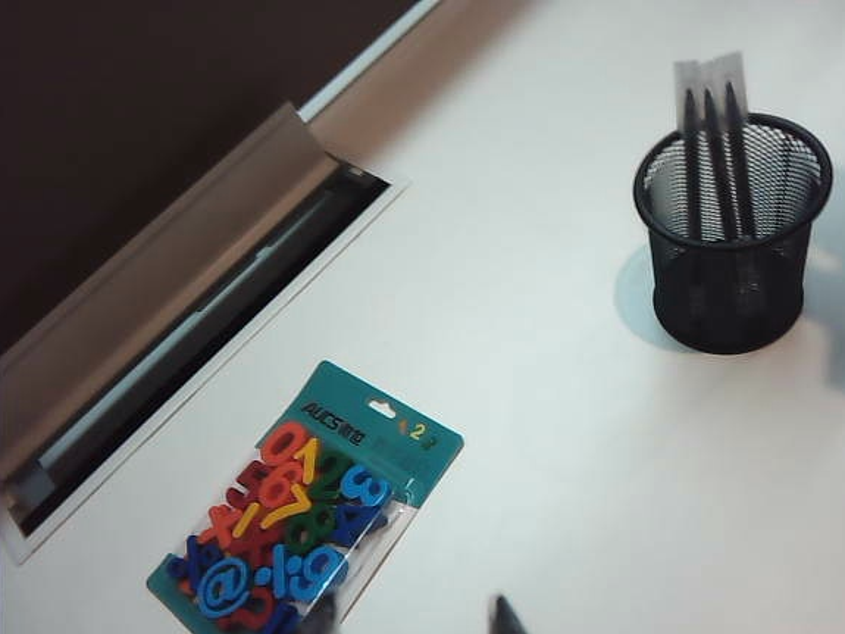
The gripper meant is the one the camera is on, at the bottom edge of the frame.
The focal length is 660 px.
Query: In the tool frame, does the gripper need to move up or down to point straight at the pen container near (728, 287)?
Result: down
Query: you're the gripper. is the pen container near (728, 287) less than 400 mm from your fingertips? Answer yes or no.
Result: yes
